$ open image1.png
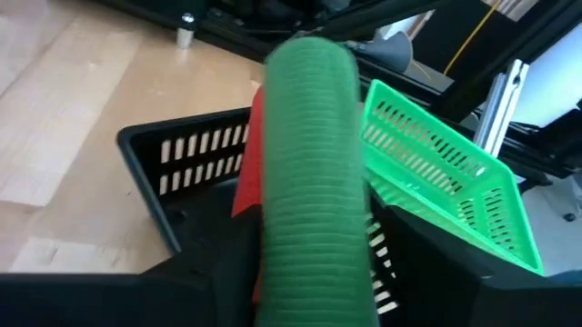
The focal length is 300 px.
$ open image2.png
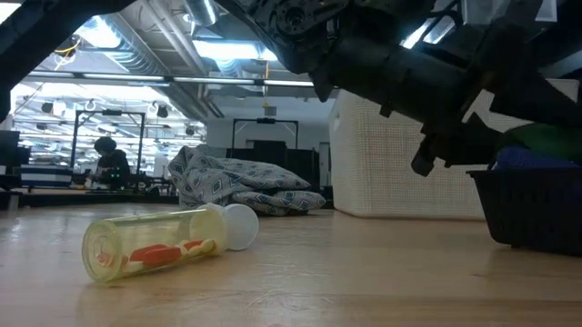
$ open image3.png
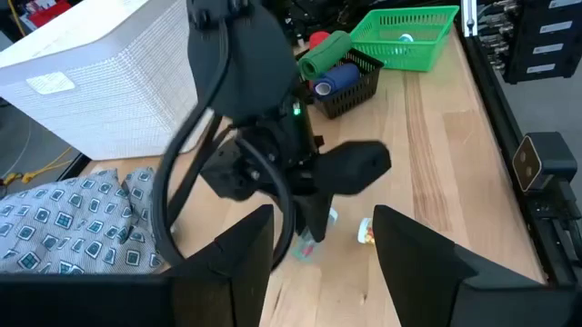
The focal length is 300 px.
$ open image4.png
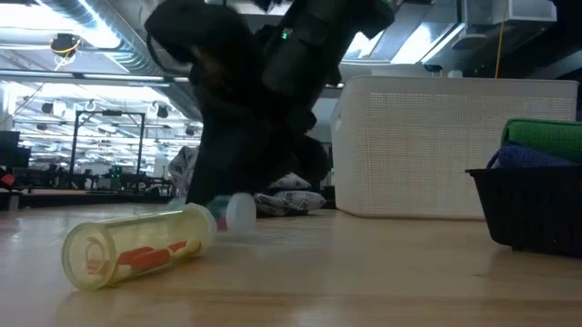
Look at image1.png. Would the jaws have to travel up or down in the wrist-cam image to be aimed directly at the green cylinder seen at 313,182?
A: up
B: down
A
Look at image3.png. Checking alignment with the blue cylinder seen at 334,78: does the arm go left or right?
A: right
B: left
A
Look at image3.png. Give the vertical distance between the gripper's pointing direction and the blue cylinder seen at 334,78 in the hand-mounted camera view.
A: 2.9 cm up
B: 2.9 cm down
A
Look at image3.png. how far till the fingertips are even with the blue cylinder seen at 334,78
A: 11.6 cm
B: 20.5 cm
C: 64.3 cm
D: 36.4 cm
D
